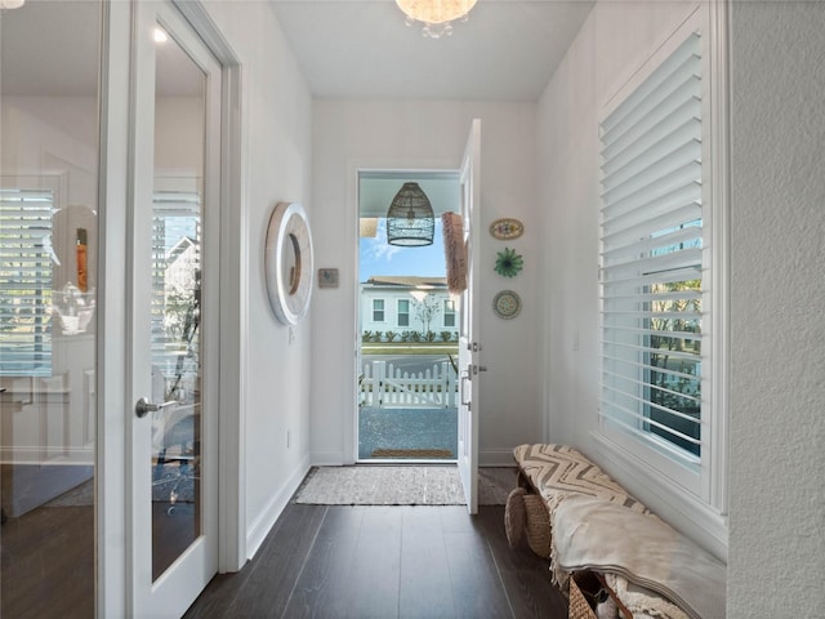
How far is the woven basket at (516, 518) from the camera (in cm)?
229.1
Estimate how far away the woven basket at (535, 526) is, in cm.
224.4
